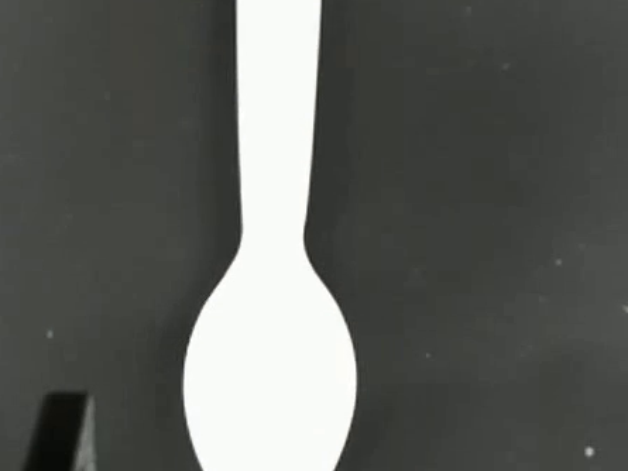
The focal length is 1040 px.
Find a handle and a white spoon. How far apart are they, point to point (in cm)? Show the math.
Handle: at (287, 109), depth: about 17.5 cm
White spoon: at (268, 358), depth: about 18.7 cm
Difference across the image: about 4.3 cm
Depth difference = 18.7 - 17.5 = 1.2 cm
Distance = sqrt(difference across the image^2 + depth difference^2) = sqrt(4.3^2 + 1.2^2) = 4.5 cm
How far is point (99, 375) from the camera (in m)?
0.201
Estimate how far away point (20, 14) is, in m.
0.174
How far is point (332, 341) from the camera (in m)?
0.188
